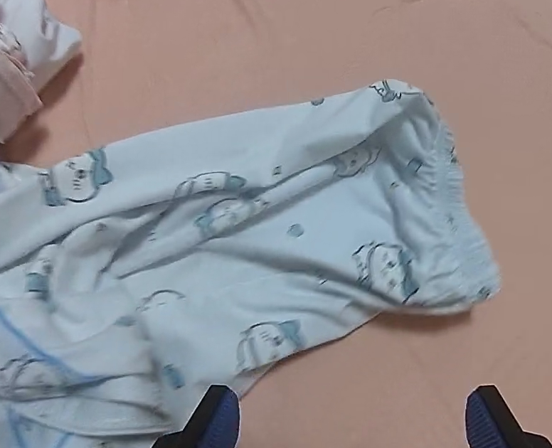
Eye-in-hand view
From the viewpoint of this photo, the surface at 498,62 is 38.4 cm away.
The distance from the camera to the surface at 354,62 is 34.7 cm.
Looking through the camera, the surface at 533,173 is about 33.0 cm away.
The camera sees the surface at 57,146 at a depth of 27.4 cm.
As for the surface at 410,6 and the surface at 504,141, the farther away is the surface at 410,6.
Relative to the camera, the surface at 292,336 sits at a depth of 22.7 cm.
